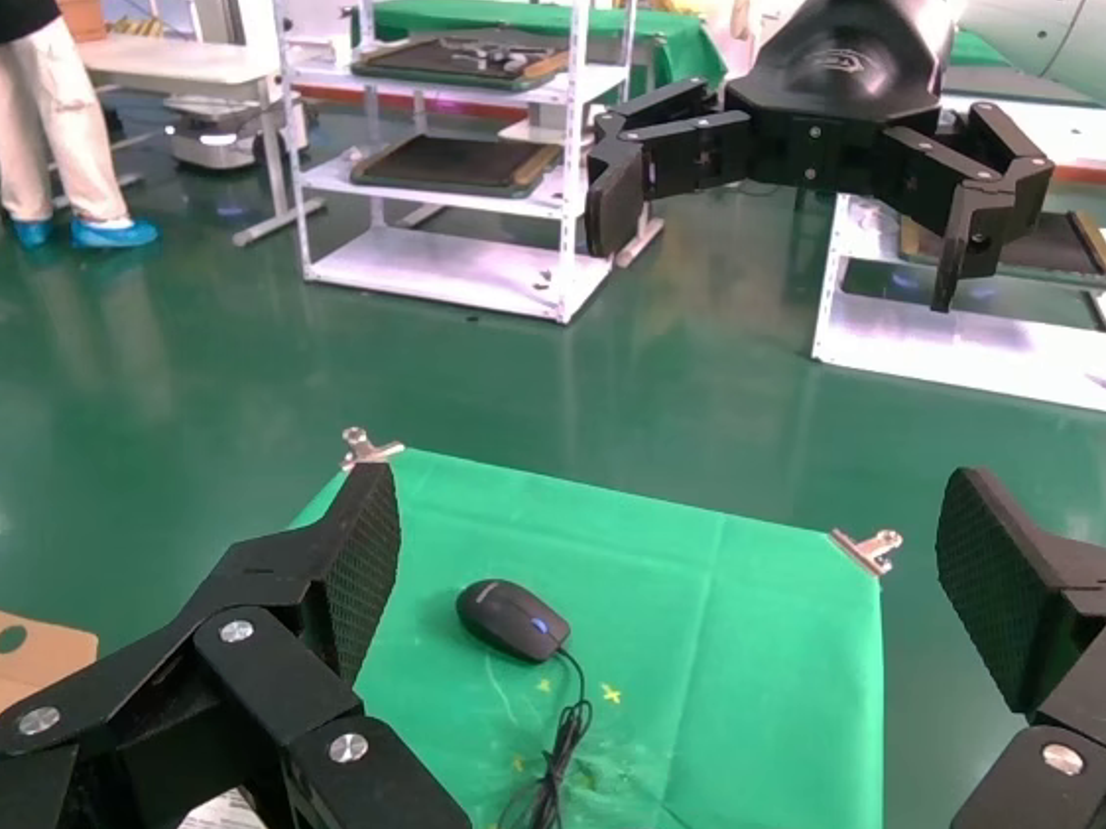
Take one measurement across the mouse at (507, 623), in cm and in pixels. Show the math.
Real size ≈ 5.0 cm
Edges: (492, 644), (530, 594)
Apparent size = √((530 − 492)² + (644 − 594)²) = 63 px
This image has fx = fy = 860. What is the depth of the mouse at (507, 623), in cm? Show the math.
Depth = focal length × real size ÷ apparent size = 860 × 5.0 ÷ 63 = 68.3 cm
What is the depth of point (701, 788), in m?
0.605
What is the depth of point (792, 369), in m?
2.556
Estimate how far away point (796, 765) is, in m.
0.626
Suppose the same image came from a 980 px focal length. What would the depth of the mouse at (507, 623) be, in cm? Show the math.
Depth = focal length × real size ÷ apparent size = 980 × 5.0 ÷ 63 = 77.8 cm
